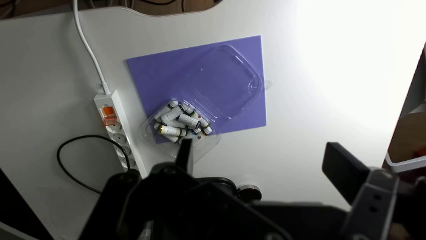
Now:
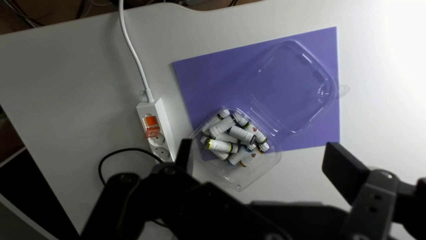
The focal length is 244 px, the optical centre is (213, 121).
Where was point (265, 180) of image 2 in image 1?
[210, 157]
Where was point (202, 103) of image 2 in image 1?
[154, 95]
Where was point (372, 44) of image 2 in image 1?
[286, 50]
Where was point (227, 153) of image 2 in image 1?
[177, 136]
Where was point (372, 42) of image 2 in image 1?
[286, 49]
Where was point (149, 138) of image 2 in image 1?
[107, 126]
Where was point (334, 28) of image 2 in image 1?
[259, 36]
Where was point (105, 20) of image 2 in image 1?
[61, 20]
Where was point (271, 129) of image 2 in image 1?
[212, 116]
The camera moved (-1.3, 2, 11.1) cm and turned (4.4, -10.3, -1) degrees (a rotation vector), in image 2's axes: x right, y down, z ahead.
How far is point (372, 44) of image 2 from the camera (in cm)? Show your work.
Match in image 1: (286, 50)
Lens distortion: small
With the camera's turn undone = (286, 50) rotated by (-4.4, 10.3, 1) degrees = (336, 67)
Shift in x = 336 - 372 = -36 px
Pixels from centre = 336 - 213 = 123 px
Depth = (focal length * move right - pixels from centre * move ahead) / shift = (244 * (-1.3) - 123 * 11.1) / (-36) = (-317.2 - 1365.3) / (-36) = -1682.5 / (-36) = 46.7 cm
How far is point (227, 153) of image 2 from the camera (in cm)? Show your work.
Match in image 1: (177, 136)
Lens distortion: small
With the camera's turn undone = (177, 136) rotated by (-4.4, 10.3, 1) degrees = (221, 154)
Shift in x = 221 - 227 = -6 px, too small to triangulate
Depth ~ 58.7 cm
